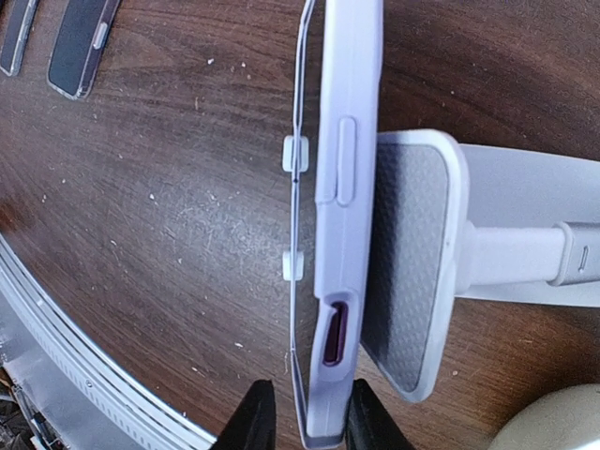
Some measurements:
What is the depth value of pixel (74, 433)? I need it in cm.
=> 39.9 cm
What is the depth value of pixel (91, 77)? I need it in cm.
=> 18.2 cm
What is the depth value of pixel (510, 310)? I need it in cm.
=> 12.8 cm
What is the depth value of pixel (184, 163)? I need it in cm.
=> 17.1 cm
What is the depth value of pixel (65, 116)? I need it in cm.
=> 20.7 cm
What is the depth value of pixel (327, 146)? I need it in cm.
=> 6.2 cm
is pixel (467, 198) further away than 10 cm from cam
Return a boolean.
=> false
